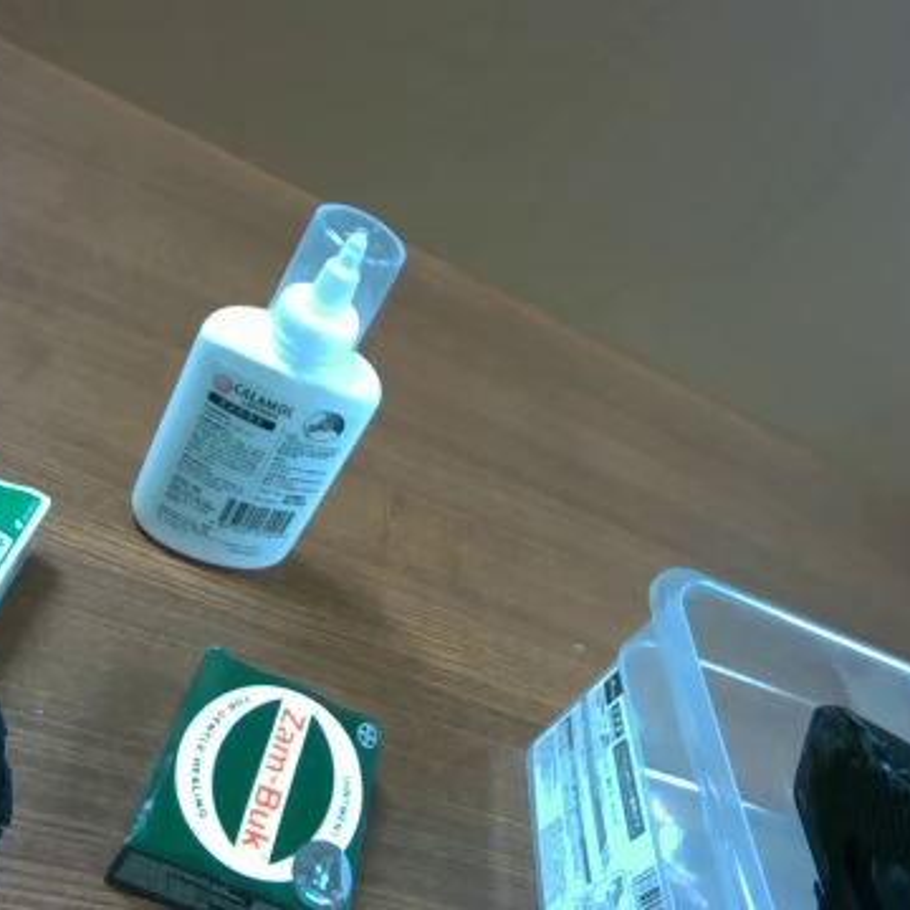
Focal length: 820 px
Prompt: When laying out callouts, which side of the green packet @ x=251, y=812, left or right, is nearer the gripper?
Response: right

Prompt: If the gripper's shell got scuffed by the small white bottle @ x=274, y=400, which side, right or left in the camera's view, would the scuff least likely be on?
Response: right

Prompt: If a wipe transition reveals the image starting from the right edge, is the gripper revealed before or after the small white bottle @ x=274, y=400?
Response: before

